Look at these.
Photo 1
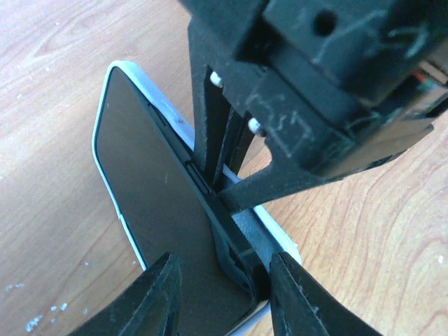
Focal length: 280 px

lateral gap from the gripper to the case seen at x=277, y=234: 19mm to the right.
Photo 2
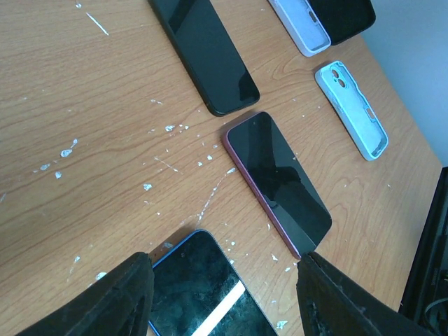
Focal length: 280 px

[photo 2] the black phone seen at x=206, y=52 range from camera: 276mm.
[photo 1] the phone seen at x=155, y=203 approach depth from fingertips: 42mm.
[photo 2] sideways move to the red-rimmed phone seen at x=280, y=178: 55mm to the right.
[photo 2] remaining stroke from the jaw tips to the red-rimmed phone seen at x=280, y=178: 174mm.
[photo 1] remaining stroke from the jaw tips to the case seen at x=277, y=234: 9mm.
